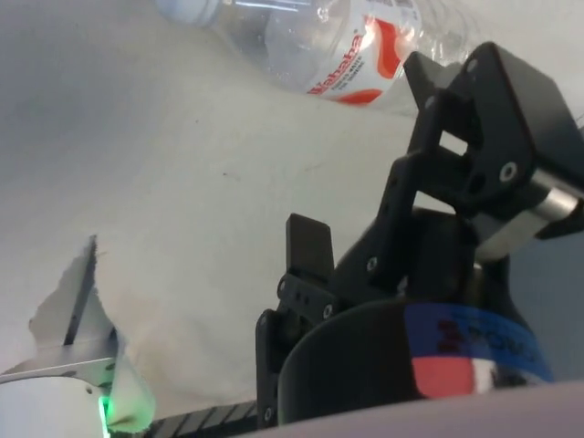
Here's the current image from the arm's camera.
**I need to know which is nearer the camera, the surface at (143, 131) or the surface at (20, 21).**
The surface at (20, 21)

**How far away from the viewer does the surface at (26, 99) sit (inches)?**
11.3 inches

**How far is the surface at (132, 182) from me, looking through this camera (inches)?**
14.4 inches

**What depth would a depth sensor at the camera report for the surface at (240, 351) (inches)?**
26.3 inches

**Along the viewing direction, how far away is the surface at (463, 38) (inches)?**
14.9 inches

